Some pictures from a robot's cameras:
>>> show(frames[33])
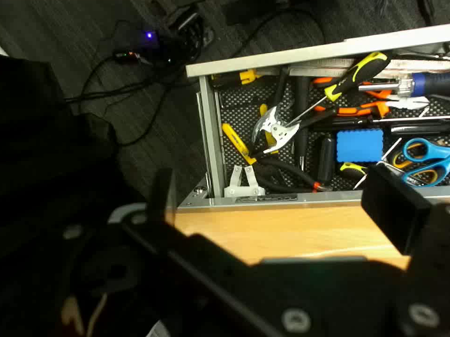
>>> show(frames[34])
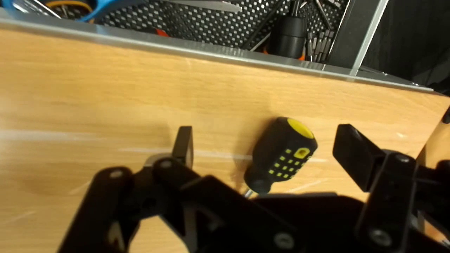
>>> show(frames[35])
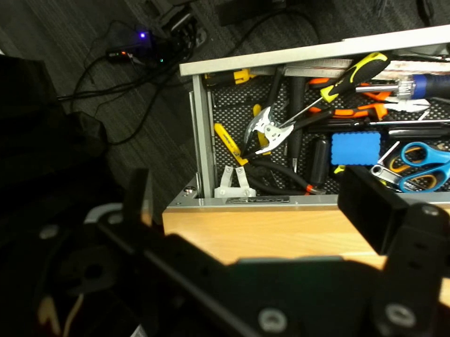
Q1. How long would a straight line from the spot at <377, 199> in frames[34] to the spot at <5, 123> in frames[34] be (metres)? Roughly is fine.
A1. The 3D distance between the spot at <377, 199> in frames[34] and the spot at <5, 123> in frames[34] comes to 0.2 metres.

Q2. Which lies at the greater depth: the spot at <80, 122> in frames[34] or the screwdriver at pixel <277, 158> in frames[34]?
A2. Seen from the camera, of the spot at <80, 122> in frames[34] and the screwdriver at pixel <277, 158> in frames[34] the further one is the screwdriver at pixel <277, 158> in frames[34].

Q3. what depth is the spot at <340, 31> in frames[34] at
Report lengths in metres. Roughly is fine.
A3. The picture puts the spot at <340, 31> in frames[34] at a depth of 0.4 metres.

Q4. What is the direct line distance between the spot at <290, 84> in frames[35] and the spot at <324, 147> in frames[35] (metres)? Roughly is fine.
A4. The straight-line distance between the spot at <290, 84> in frames[35] and the spot at <324, 147> in frames[35] is 0.1 metres.

